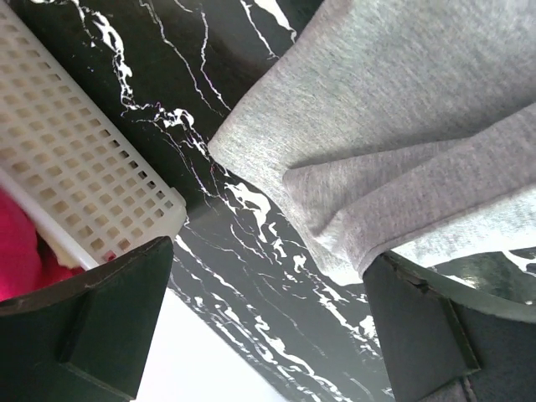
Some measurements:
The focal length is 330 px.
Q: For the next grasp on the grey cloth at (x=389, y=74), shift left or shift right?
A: Right.
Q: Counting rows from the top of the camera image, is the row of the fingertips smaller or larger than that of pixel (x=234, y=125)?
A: Larger.
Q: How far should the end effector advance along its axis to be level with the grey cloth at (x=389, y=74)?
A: 5.4 centimeters.
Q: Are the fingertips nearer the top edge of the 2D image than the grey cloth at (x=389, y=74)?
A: No.
